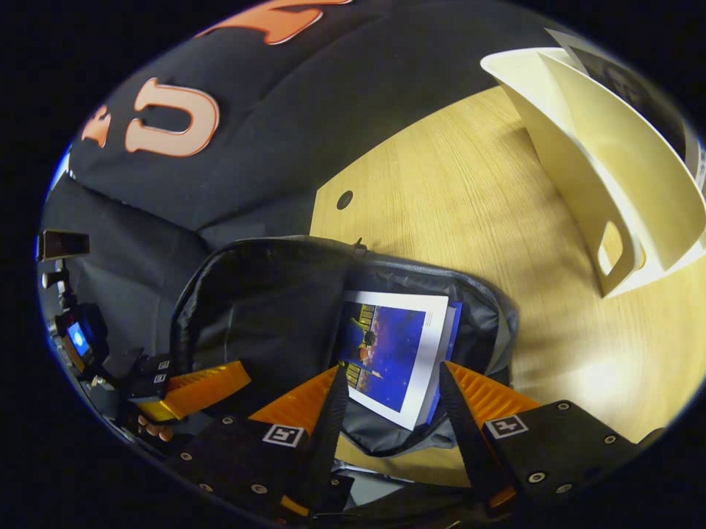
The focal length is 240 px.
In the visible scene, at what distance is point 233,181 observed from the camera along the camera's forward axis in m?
0.600

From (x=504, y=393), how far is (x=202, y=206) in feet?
2.921

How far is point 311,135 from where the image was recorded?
482mm

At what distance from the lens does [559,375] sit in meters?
0.139

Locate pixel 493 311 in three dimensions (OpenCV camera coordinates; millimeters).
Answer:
(130, 50, 192)

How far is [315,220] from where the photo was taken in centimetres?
62.8

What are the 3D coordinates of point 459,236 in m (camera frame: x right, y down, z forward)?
(0.138, -0.043, 0.289)

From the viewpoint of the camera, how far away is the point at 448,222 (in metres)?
0.309

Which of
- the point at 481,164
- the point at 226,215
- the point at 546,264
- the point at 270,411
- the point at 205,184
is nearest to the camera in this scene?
the point at 270,411

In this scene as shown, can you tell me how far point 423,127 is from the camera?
0.426 meters

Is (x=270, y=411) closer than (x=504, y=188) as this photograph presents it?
Yes

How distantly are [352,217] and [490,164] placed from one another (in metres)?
0.302

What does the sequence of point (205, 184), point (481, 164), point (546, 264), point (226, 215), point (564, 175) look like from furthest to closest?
1. point (226, 215)
2. point (205, 184)
3. point (481, 164)
4. point (546, 264)
5. point (564, 175)

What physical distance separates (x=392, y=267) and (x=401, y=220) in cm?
12.1

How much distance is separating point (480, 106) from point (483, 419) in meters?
0.547

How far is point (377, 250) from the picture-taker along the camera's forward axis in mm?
402

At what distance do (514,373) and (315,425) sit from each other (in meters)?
0.211

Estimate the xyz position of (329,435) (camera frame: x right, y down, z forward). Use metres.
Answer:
(-0.013, 0.081, 0.075)

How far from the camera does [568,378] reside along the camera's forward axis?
0.129m

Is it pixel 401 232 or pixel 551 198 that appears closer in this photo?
pixel 551 198

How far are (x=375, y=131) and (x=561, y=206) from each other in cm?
45.3

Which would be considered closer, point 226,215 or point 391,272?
point 391,272

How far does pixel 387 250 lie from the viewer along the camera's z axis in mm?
383
